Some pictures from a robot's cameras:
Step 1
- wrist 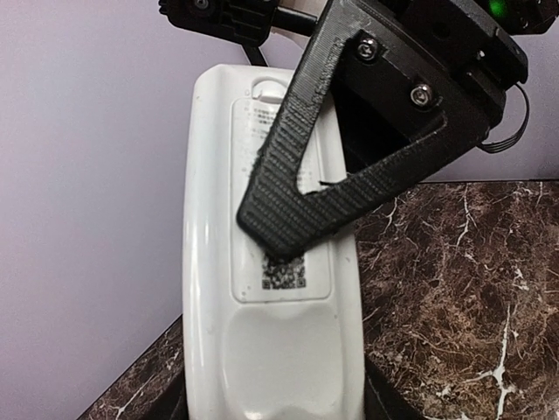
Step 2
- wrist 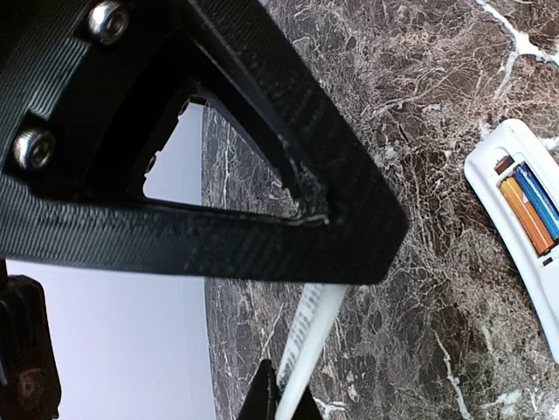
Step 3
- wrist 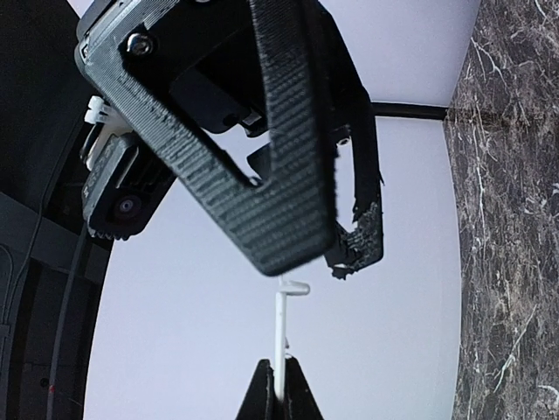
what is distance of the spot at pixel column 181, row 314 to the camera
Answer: approximately 700 millimeters
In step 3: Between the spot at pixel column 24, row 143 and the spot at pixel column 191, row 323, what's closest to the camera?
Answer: the spot at pixel column 191, row 323
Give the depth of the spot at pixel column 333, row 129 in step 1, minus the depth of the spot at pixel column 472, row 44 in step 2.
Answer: -70 millimeters
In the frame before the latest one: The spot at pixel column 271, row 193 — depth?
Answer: approximately 375 millimeters
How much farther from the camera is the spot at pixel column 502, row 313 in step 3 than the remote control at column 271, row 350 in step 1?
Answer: 289 millimeters
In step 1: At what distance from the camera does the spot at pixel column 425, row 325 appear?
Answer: approximately 350 millimeters
